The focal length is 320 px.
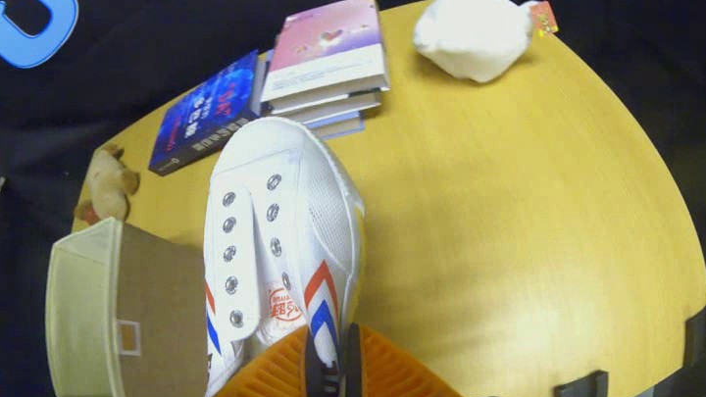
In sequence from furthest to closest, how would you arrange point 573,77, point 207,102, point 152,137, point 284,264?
point 152,137, point 207,102, point 573,77, point 284,264

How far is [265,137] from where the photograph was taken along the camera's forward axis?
0.591ft

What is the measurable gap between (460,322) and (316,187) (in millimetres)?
223

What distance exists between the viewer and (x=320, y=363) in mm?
109

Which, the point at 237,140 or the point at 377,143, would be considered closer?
the point at 237,140

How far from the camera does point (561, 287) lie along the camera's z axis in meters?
0.26

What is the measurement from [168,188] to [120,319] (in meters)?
0.36

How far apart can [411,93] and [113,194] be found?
23.60 inches

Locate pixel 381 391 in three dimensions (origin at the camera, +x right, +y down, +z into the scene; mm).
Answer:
(10, 71, 86)

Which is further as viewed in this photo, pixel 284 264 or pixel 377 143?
pixel 377 143

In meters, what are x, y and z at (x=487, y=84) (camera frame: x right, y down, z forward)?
(0.194, -0.186, 0.406)

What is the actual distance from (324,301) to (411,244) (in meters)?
0.22

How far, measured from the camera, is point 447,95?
0.42m

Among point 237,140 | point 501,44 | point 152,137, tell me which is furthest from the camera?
point 152,137

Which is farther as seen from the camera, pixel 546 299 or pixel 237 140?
pixel 546 299

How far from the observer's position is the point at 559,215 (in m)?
0.29

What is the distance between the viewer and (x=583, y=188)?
29.1cm

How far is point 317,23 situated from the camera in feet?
1.45

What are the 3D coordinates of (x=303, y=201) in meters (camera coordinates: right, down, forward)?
(-0.023, 0.002, 0.149)

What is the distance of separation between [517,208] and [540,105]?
0.588 ft

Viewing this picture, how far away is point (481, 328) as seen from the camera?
0.870 feet

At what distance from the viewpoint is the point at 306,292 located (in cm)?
13.3

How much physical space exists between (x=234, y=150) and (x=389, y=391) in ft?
0.54
